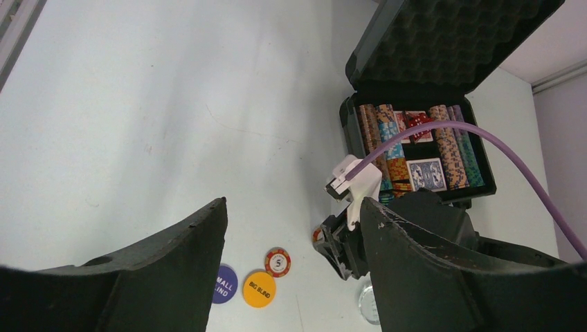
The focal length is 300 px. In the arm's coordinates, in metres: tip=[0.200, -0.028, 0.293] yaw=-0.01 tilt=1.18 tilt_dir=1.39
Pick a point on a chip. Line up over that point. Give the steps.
Chip: pixel (277, 261)
Spot straight below the gripper: (212, 234)
Gap right in the picture: about 0.096 m
Gap up in the picture: about -0.037 m
Picture right, in the arm's axes = (cos(yaw), sin(yaw)) = (cos(-0.01), sin(-0.01)) = (1.000, -0.010)
Picture up, in the arm's axes = (-sin(yaw), cos(yaw)) = (0.010, 1.000)
Move = gap right * picture right + gap up * picture up = 0.096 * (1.000, -0.010) + (-0.037) * (0.010, 1.000) = (0.096, -0.038) m
Target = tip + move = (0.200, -0.028) + (0.096, -0.038) = (0.296, -0.066) m
Length of the move = sqrt(0.096^2 + (-0.038)^2) = 0.103 m
Already lined up (within 0.02 m)? 0.103 >= 0.02, so no
